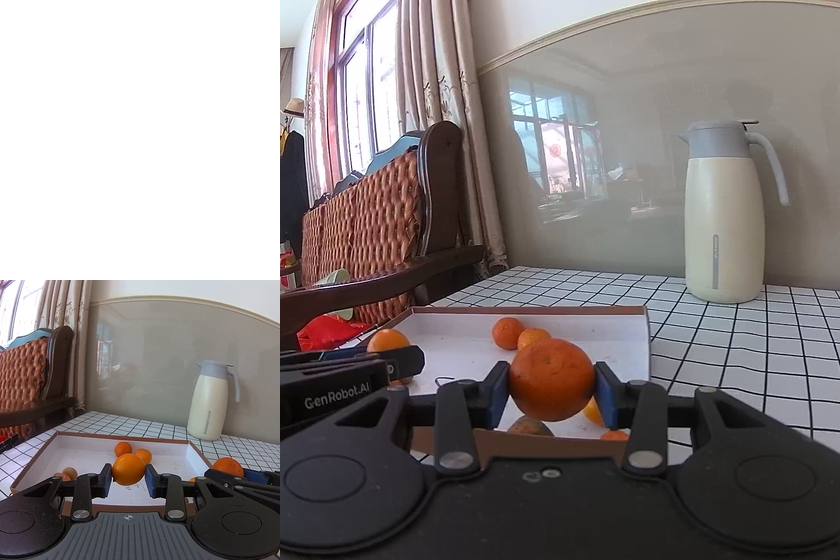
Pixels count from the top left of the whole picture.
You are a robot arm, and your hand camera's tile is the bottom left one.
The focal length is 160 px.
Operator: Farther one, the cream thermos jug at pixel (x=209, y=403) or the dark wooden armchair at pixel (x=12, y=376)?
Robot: dark wooden armchair
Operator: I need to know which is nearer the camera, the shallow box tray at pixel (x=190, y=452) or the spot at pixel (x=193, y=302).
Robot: shallow box tray at pixel (x=190, y=452)
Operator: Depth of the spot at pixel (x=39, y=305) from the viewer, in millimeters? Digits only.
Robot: 586
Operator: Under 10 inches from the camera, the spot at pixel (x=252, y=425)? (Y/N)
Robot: N
